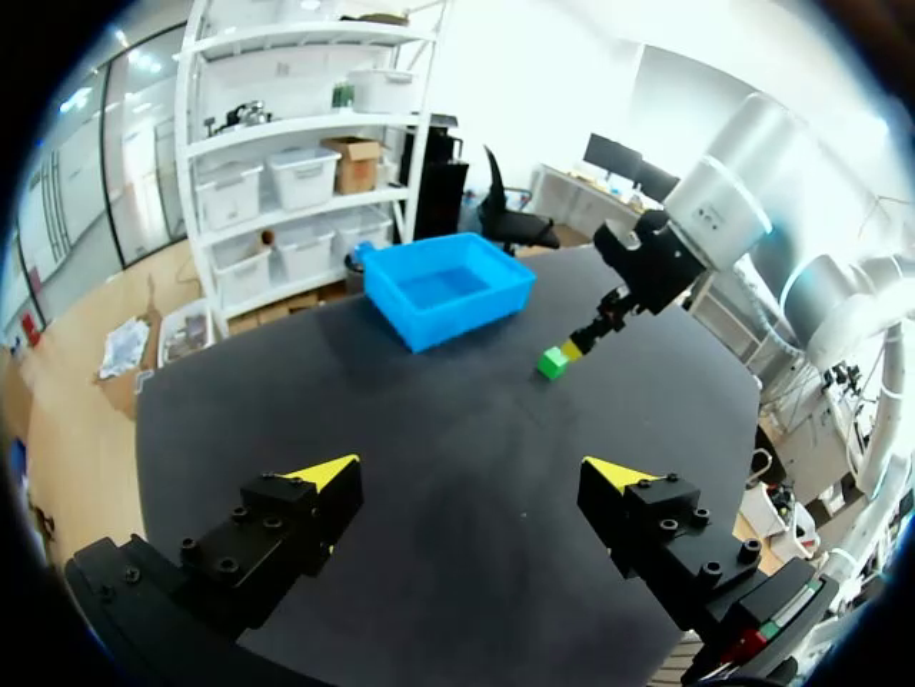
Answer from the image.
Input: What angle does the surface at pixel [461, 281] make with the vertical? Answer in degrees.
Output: 87 degrees
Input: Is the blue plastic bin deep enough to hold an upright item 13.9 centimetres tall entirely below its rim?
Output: No
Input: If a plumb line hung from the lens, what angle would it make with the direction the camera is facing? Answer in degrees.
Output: 47 degrees
